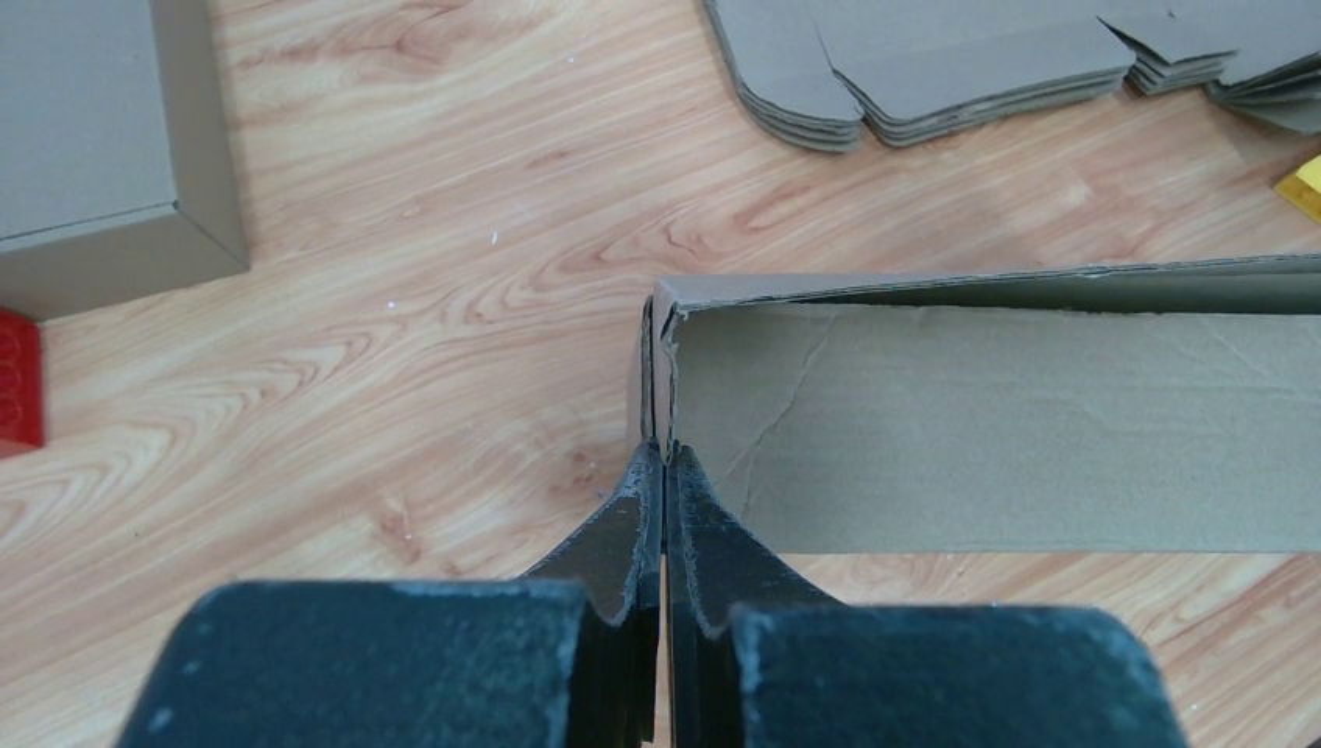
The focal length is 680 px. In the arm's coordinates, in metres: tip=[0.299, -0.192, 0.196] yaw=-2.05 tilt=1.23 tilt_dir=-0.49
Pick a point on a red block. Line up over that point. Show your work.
Red block: pixel (21, 404)
Going straight down, the gripper lands at: (646, 544)
Gap right in the picture ≈ -0.291 m
Gap up in the picture ≈ 0.054 m
Picture right, in the arm's axes = (cos(yaw), sin(yaw)) = (cos(-2.05), sin(-2.05)) = (-0.461, -0.887)
Picture up, in the arm's axes = (-sin(yaw), cos(yaw)) = (0.887, -0.461)
Move = gap right × picture right + gap up × picture up = -0.291 × (-0.461, -0.887) + 0.054 × (0.887, -0.461) = (0.182, 0.233) m
Goal = tip + move = (0.299, -0.192) + (0.182, 0.233) = (0.481, 0.041) m
Distance to move = √(0.182² + 0.233²) = 0.296 m
Lined up before moving (within 0.02 m)? 0.296 ≥ 0.02, so no
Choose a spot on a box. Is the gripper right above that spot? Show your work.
Box: pixel (122, 226)
Going straight down, the gripper lands at: (646, 544)
Gap right in the picture ≈ -0.230 m
Gap up in the picture ≈ 0.121 m
Picture right, in the arm's axes = (cos(yaw), sin(yaw)) = (cos(-2.05), sin(-2.05)) = (-0.461, -0.887)
Picture up, in the arm's axes = (-sin(yaw), cos(yaw)) = (0.887, -0.461)
Move = gap right × picture right + gap up × picture up = -0.230 × (-0.461, -0.887) + 0.121 × (0.887, -0.461) = (0.213, 0.148) m
Goal = tip + move = (0.299, -0.192) + (0.213, 0.148) = (0.512, -0.044) m
Distance to move = √(0.213² + 0.148²) = 0.259 m
Lined up (within 0.02 m)? 0.259 ≥ 0.02, so no
